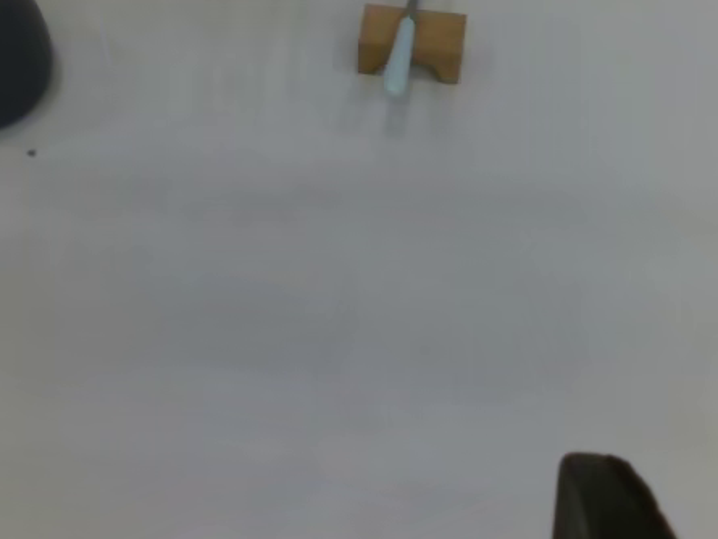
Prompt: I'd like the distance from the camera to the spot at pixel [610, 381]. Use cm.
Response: around 50.1 centimetres

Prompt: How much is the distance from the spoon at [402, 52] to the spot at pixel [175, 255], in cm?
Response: around 17.4 centimetres

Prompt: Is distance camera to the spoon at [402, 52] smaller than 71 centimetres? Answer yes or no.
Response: yes

